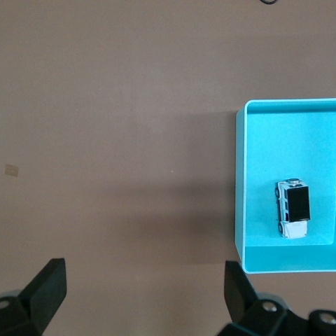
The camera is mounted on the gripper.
need distance the white jeep toy at pixel (293, 209) to the brown worktop at pixel (94, 105)
In centimeters, please. Roughly is fine. Say it as you would aloud.
Forty-six centimetres
Can you tell how far the brown worktop at pixel (94, 105) is from the camera? In centimeters, please. Roughly is fine. Say it as you would aloud.
Fifty-seven centimetres
What distance is the white jeep toy at pixel (293, 209) from the camera at? In centimeters, please. Roughly is fine. Say it as you would aloud.
Fifty-four centimetres
distance camera the point at (30, 186)
In centimeters, please. Roughly is fine. Say it as you would aloud.
Sixty centimetres
Measure how far the point at (97, 243) and the point at (27, 303) are from each other. In centimeters, please. Roughly is fine. Say it as you would aloud.
Fifty-two centimetres
